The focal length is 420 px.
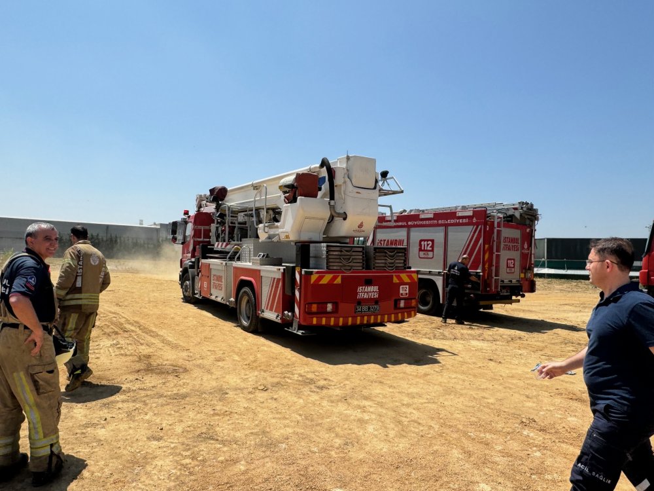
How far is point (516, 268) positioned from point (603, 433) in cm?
1011

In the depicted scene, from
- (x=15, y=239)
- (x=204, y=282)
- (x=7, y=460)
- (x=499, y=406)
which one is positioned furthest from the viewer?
(x=15, y=239)

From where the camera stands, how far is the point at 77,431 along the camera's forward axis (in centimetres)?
388

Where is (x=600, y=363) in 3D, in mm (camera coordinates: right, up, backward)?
(1462, -632, -2260)

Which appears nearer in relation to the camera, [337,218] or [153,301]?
[337,218]

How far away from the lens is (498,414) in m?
4.52

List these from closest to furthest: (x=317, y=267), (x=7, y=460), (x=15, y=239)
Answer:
(x=7, y=460) → (x=317, y=267) → (x=15, y=239)

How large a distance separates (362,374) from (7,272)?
4.31 m

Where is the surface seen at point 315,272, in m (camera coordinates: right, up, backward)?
(-0.19, -0.44, -6.86)

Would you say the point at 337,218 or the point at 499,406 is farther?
the point at 337,218

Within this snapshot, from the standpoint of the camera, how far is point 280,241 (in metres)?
8.45

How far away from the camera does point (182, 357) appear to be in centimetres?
648

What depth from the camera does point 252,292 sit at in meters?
8.48

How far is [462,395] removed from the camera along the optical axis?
5.10 m

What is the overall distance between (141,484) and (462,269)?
8.80 m

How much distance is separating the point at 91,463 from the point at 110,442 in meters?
0.36

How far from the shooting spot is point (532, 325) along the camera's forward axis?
35.0ft

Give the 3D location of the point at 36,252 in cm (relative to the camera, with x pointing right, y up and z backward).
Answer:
(-226, -5, -329)

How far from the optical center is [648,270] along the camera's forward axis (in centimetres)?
763

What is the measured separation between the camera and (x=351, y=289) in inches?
280

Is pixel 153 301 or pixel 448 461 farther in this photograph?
pixel 153 301

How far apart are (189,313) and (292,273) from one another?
15.0 ft

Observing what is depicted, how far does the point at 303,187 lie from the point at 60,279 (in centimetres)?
419
